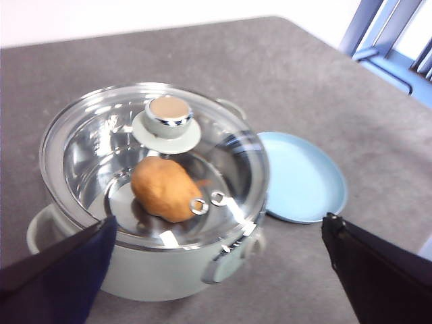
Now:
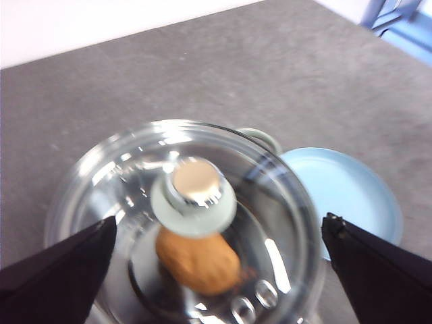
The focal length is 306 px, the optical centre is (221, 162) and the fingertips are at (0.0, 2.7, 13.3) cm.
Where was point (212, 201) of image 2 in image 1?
[181, 122]
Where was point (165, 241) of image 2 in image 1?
[140, 173]
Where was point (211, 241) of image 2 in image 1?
[179, 175]
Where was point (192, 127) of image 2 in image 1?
[173, 91]
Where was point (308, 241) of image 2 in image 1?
[260, 178]
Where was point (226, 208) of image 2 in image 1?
[192, 136]
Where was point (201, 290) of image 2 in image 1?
[168, 215]
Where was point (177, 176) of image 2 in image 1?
[154, 105]
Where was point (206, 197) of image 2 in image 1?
[176, 120]
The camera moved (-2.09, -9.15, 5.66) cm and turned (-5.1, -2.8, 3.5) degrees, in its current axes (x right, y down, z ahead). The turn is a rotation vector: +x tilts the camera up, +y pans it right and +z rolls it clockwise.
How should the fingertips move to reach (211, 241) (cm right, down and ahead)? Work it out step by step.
Same point in image 1: (179, 175)
Lens distortion: small
Corrected for the turn = (179, 175) rotated by (5.1, 2.8, -3.5) degrees = (194, 150)
Shift in y = 150 - 241 = -91 px
Pixels from centre = 150 - 162 = -12 px
Depth = (focal length · move down - pixels from centre · move ahead) / shift = (306 · (-9.15) - (-12) · 5.66) / (-91) = (-2799.9 - (-67.92)) / (-91) = -2731.98 / (-91) = 30.0 cm
Right of the camera = (x - centre x) · depth / focal length = (211 - 221) · 30.0 / 306 = -1.0 cm
Down from the camera = (y - centre y) · depth / focal length = (241 - 162) · 30.0 / 306 = 7.7 cm
From the fingertips = (right, down, depth) - fingertips = (-1.0, 7.7, 30.0) - (0.0, 2.7, 13.3) = (-1.0, 5.0, 16.7) cm
Between the fingers? no
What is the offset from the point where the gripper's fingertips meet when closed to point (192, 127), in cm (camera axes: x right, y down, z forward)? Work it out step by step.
Same point in image 1: (173, 91)
Lens distortion: small
Corrected for the turn = (173, 91) rotated by (5.1, 2.8, -3.5) degrees = (182, 65)
Shift in y = 65 - 127 = -62 px
Pixels from centre = 65 - 162 = -97 px
Depth = (focal length · move down - pixels from centre · move ahead) / shift = (306 · (-9.15) - (-97) · 5.66) / (-62) = (-2799.9 - (-549.02)) / (-62) = -2250.88 / (-62) = 36.3 cm
Right of the camera = (x - centre x) · depth / focal length = (192 - 221) · 36.3 / 306 = -3.4 cm
Down from the camera = (y - centre y) · depth / focal length = (127 - 162) · 36.3 / 306 = -4.2 cm
From the fingertips = (right, down, depth) - fingertips = (-3.4, -4.2, 36.3) - (0.0, 2.7, 13.3) = (-3.4, -6.9, 23.0) cm
Between the fingers? no
